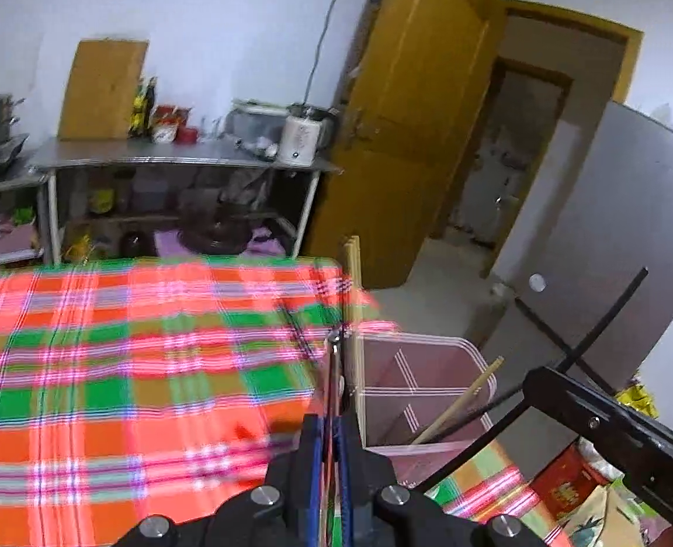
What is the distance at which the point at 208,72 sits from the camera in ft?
4.386

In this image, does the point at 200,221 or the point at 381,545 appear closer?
the point at 381,545

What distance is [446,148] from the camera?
186.2cm

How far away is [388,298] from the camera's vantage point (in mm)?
2126

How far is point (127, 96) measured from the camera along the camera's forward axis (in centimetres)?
114.3

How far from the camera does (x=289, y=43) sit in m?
1.447

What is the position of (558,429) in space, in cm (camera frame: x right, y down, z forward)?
(75.3, 48.6, 95.5)

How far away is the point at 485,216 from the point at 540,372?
4092 millimetres

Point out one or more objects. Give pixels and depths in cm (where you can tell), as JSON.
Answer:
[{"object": "slim metallic chopstick", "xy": [333, 374]}, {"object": "plaid tablecloth", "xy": [70, 426], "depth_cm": 25.1}]

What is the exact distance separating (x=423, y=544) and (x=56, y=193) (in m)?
1.517

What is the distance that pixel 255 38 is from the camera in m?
1.352

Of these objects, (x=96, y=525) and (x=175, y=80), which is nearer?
(x=96, y=525)

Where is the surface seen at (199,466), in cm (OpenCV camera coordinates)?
(-12.6, 17.2, 27.6)

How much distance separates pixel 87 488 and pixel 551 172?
3.103m

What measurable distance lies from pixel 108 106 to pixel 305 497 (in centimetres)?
157.3

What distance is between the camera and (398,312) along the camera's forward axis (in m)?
2.027

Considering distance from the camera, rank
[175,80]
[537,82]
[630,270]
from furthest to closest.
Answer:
[537,82], [175,80], [630,270]

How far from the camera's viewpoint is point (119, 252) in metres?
1.431
